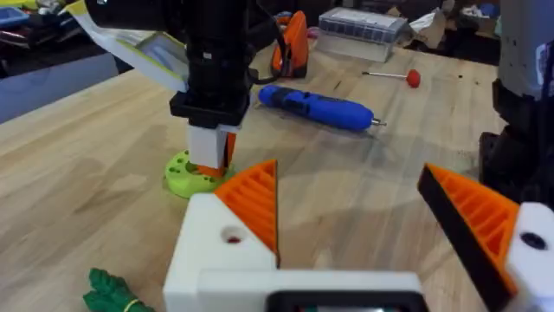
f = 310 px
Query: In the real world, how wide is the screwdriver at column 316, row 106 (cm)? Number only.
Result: 4.6
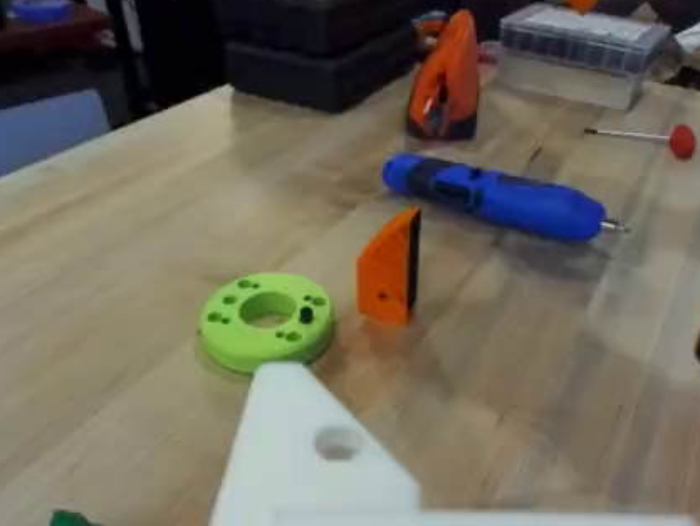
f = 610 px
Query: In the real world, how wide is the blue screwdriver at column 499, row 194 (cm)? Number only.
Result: 4.6
